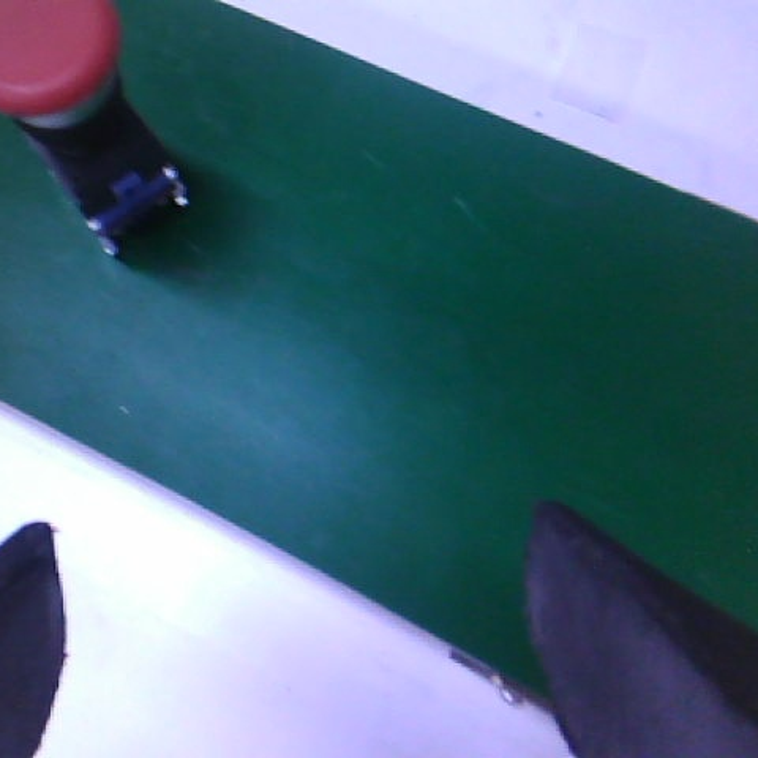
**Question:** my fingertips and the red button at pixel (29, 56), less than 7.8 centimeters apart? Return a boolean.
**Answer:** False

